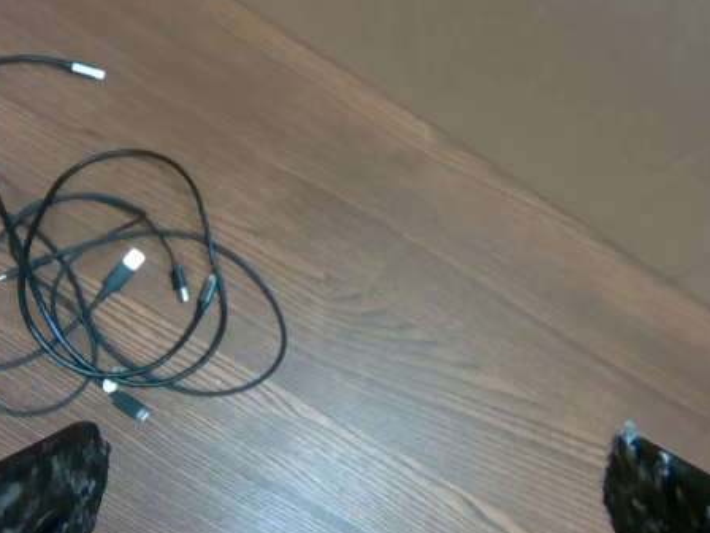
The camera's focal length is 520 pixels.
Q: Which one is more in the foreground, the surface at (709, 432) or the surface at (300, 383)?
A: the surface at (300, 383)
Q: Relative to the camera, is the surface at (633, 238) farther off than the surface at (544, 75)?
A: yep
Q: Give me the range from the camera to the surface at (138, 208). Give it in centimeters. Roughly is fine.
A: 48 cm
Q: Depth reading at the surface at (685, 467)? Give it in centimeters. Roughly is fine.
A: 8 cm
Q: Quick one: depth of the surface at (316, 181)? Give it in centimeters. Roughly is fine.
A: 56 cm
